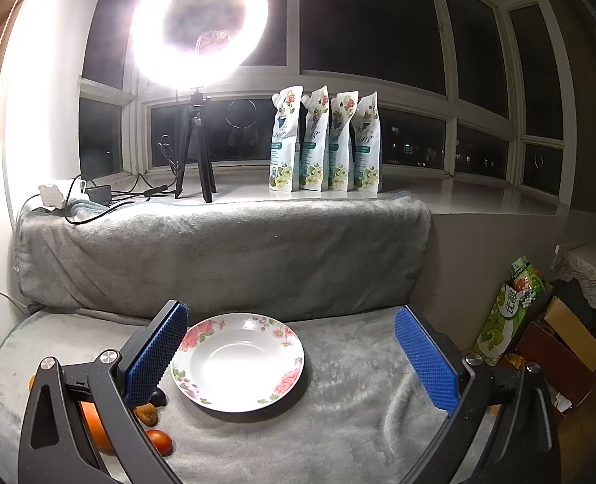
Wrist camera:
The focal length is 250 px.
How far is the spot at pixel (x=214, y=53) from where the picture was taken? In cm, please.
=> 33.1
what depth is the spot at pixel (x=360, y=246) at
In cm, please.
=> 38.3
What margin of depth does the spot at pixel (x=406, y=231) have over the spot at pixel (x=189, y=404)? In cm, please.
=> 14.2
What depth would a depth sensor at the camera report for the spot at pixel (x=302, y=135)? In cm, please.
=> 50.1
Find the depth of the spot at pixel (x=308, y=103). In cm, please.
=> 49.7
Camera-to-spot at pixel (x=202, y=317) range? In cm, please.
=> 37.9
